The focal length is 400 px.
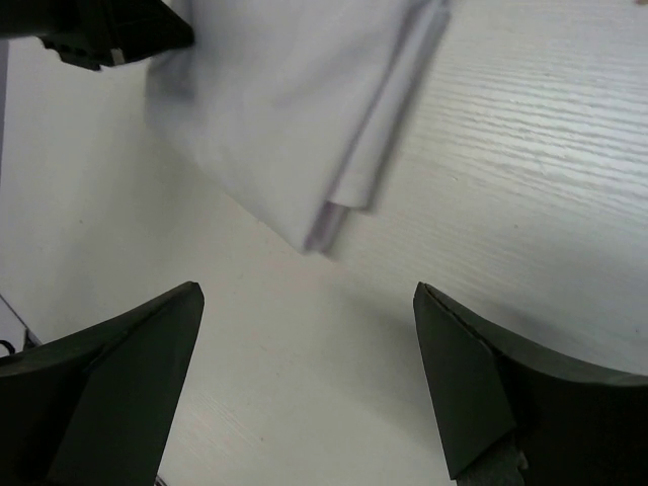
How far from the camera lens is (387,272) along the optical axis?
0.255m

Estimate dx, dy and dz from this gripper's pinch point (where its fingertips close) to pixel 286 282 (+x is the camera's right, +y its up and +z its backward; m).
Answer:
(-0.023, -0.009, -0.152)

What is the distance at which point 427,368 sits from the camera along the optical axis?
5.22 inches

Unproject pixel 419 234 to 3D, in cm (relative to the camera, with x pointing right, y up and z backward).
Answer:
(5.8, 0.9, -24.1)

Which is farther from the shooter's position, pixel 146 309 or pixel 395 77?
pixel 395 77

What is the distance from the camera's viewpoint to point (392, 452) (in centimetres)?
26.1

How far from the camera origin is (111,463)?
0.087 metres

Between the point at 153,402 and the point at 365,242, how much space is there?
0.177 m

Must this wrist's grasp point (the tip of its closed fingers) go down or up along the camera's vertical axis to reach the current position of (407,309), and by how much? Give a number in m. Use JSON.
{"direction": "down", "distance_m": 0.021}

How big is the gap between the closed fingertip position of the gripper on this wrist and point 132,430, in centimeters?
7.3

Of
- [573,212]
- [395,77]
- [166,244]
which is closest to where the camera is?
[573,212]

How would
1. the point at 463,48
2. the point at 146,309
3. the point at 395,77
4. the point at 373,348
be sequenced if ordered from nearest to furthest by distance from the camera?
the point at 146,309 < the point at 463,48 < the point at 395,77 < the point at 373,348

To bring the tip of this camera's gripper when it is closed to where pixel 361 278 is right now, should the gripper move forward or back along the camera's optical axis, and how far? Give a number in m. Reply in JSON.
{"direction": "forward", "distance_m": 0.116}

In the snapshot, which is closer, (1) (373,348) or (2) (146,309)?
(2) (146,309)

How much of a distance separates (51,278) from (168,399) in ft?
1.703

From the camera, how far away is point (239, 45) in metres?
0.311

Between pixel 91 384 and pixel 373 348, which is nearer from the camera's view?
pixel 91 384

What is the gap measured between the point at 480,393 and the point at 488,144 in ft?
0.542

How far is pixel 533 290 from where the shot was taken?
209 mm

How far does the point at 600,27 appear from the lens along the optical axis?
0.186 metres

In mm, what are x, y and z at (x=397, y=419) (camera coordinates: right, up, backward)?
(48, -111, -258)

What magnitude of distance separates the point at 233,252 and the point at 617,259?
0.849 feet

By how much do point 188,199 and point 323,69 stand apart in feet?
0.557

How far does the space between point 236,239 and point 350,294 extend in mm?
114

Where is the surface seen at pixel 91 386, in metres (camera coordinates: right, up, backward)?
(-0.047, -0.028, -0.079)

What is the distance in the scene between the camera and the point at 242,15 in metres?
0.307

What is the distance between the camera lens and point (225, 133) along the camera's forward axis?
32.6 centimetres
